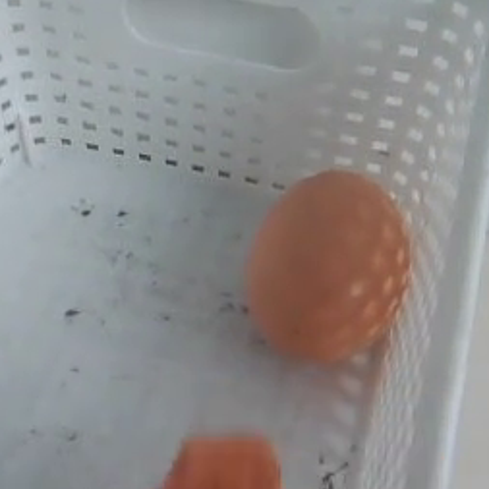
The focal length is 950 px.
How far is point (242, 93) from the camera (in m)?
0.269
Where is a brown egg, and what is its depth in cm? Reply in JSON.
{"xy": [329, 252], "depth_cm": 23.9}
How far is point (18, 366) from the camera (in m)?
0.255
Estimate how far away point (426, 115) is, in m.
0.250
